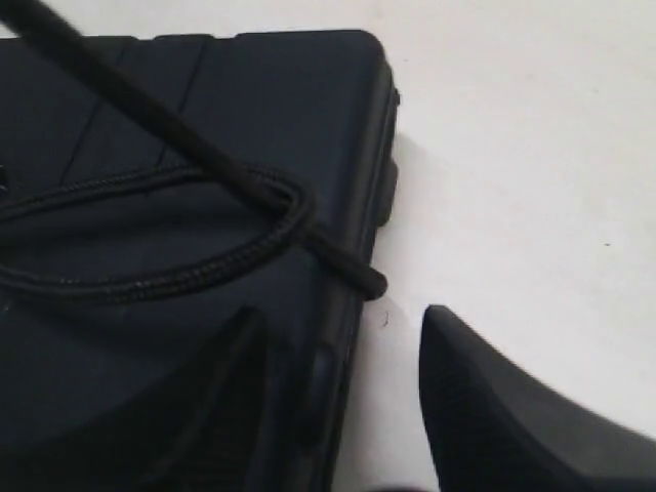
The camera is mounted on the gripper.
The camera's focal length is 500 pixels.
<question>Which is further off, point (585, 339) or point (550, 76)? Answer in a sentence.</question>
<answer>Given point (585, 339) and point (550, 76), the farther one from the lens is point (550, 76).</answer>
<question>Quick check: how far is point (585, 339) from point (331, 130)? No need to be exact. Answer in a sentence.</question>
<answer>The distance separating point (585, 339) and point (331, 130) is roughly 12 cm.</answer>
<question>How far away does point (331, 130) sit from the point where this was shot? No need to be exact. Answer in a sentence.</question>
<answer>Point (331, 130) lies at roughly 17 cm from the camera.</answer>
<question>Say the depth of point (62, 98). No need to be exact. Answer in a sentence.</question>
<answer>Relative to the camera, point (62, 98) sits at a depth of 20 cm.</answer>
